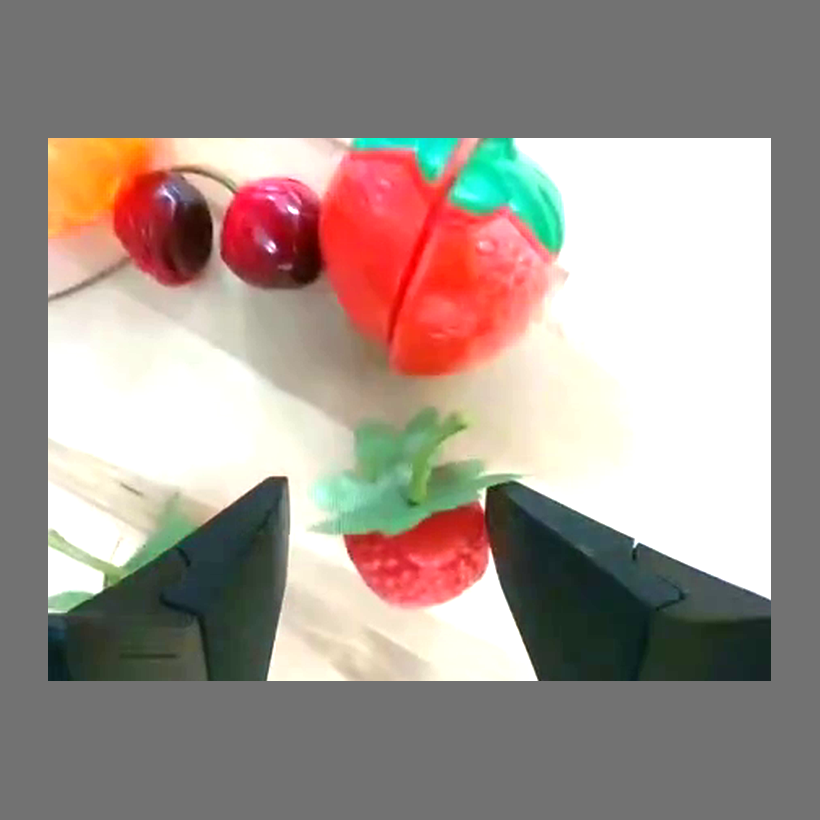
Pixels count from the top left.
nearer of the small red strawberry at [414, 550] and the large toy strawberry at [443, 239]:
the large toy strawberry
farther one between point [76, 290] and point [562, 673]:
point [76, 290]
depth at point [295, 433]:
13.0 cm
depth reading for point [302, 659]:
14.4 cm
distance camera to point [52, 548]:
13.6 cm
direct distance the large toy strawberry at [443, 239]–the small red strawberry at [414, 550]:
6.5 cm
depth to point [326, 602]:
14.1 cm
